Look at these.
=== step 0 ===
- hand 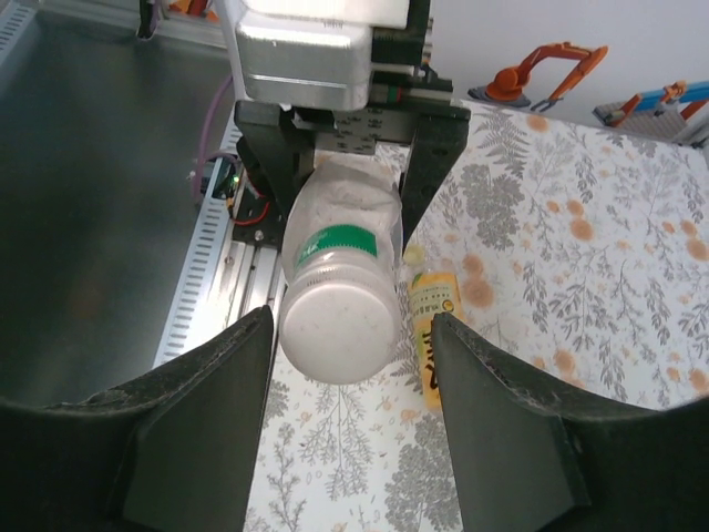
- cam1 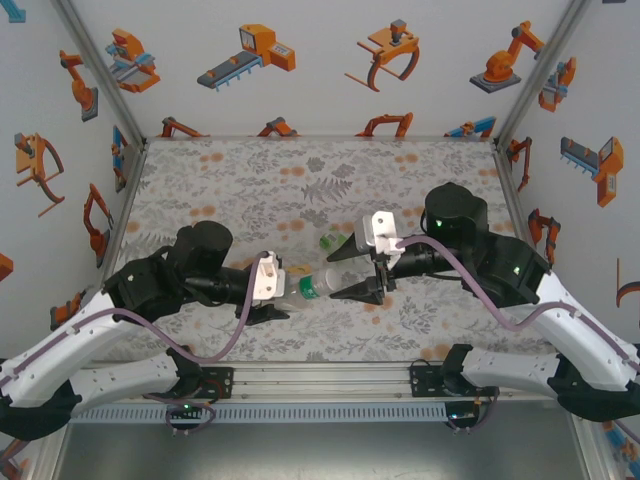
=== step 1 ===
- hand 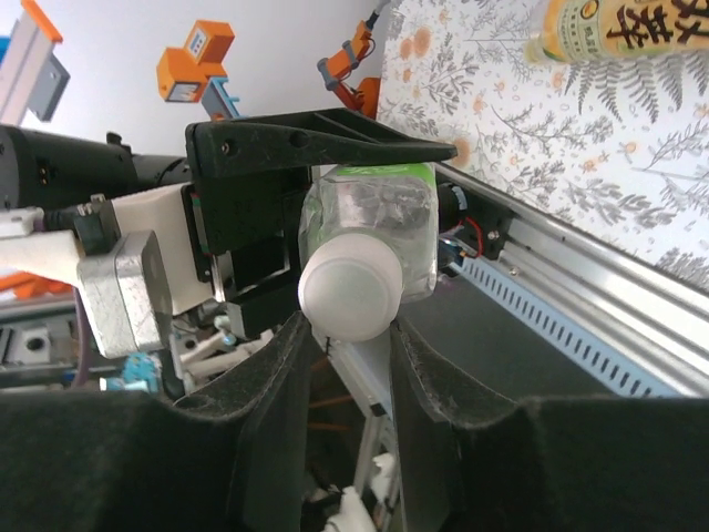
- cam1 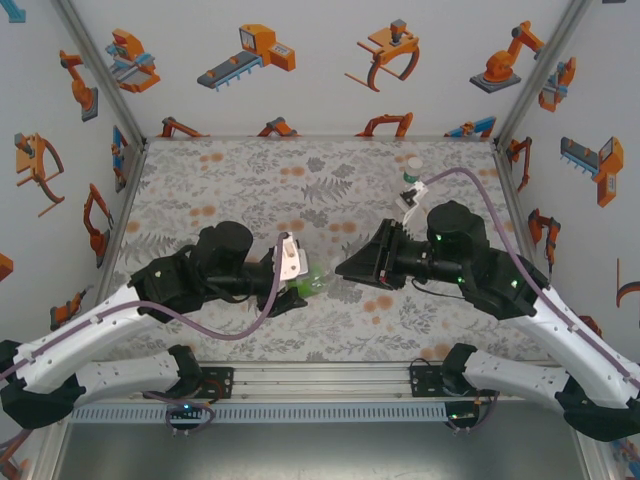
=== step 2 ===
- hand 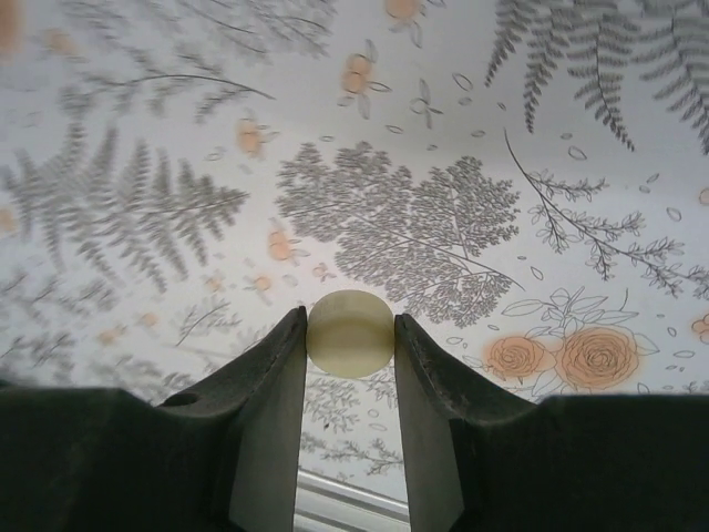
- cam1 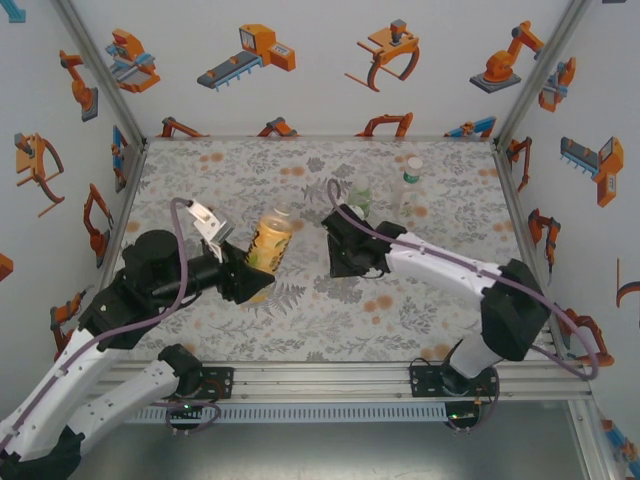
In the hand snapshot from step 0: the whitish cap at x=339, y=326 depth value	0.14 m.
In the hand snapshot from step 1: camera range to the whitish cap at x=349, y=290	0.13 m.
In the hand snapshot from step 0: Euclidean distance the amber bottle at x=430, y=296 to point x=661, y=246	0.44 m.
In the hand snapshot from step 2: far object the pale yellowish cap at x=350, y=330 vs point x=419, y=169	Point x=419, y=169.
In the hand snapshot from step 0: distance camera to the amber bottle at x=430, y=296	0.52 m.
